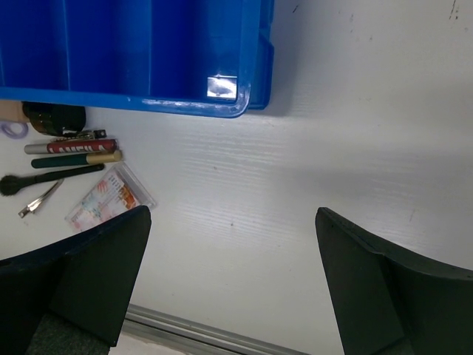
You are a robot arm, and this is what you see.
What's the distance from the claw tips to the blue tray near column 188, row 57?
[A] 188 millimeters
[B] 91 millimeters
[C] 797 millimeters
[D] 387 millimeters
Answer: A
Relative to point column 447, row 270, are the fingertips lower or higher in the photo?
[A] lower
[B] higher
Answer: B
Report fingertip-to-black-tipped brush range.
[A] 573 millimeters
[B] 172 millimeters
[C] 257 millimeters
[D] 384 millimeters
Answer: D
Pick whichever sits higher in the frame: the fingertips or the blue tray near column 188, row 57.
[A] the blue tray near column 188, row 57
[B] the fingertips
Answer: A
